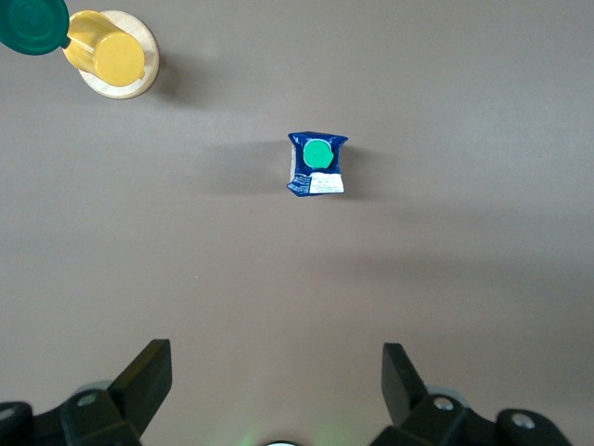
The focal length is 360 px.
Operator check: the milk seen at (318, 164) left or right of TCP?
right
